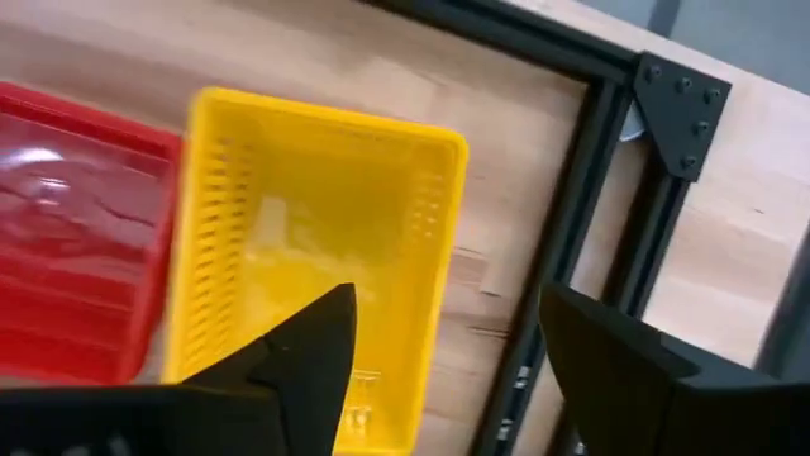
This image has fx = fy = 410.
- distance camera to the red basket at (76, 228) (millimetres): 229
- lateral correction for the red basket at (76, 228): left
- the yellow basket at (317, 215) distance from lens (millimetres): 237
